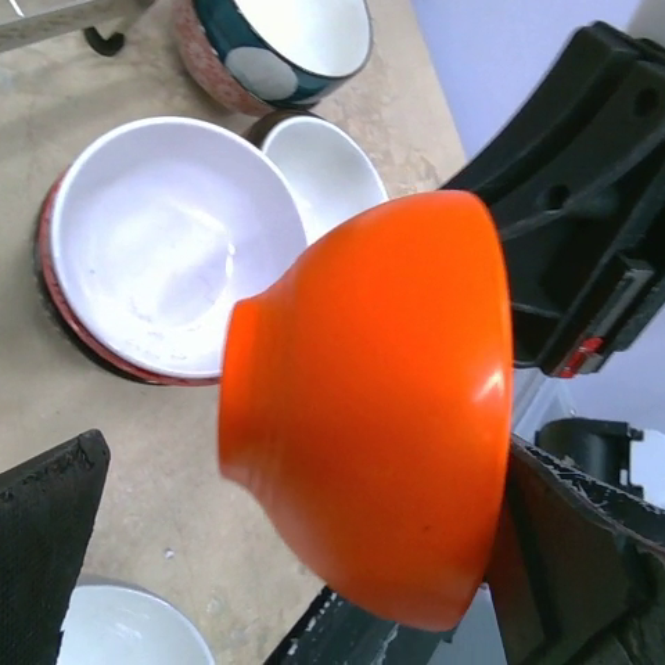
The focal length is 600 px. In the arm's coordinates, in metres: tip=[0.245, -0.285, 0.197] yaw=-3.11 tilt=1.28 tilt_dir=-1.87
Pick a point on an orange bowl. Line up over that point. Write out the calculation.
Orange bowl: pixel (367, 414)
Where the gripper would land: (7, 475)
Error right in the image ~ -0.015 m (measured parallel to the ground, though from here the point appears right of the landing spot)
Error up in the image ~ -0.001 m
Image right, in the arm's axes = (cos(yaw), sin(yaw)) = (cos(-3.11), sin(-3.11)) = (-1.000, -0.032)
Image up, in the arm's axes = (-sin(yaw), cos(yaw)) = (0.032, -1.000)
Move = error right * image right + error up * image up = -0.015 * (-1.000, -0.032) + (-0.001) * (0.032, -1.000) = (0.015, 0.001) m
Goal = tip + move = (0.245, -0.285) + (0.015, 0.001) = (0.260, -0.284) m
Distance to move = sqrt(0.015**2 + 0.001**2) = 0.015 m
Lined up before the move (within 0.02 m)? 0.015 < 0.02, so yes
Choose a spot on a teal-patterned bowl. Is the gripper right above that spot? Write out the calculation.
Teal-patterned bowl: pixel (276, 42)
Where the gripper would land: (7, 475)
Error right in the image ~ 0.067 m
Error up in the image ~ 0.228 m
Image right, in the arm's axes = (cos(yaw), sin(yaw)) = (cos(-3.11), sin(-3.11)) = (-1.000, -0.032)
Image up, in the arm's axes = (-sin(yaw), cos(yaw)) = (0.032, -1.000)
Move = error right * image right + error up * image up = 0.067 * (-1.000, -0.032) + 0.228 * (0.032, -1.000) = (-0.060, -0.230) m
Goal = tip + move = (0.245, -0.285) + (-0.060, -0.230) = (0.185, -0.515) m
Distance to move = sqrt((-0.060)**2 + (-0.230)**2) = 0.238 m
Lined up (within 0.02 m)? 0.238 >= 0.02, so no
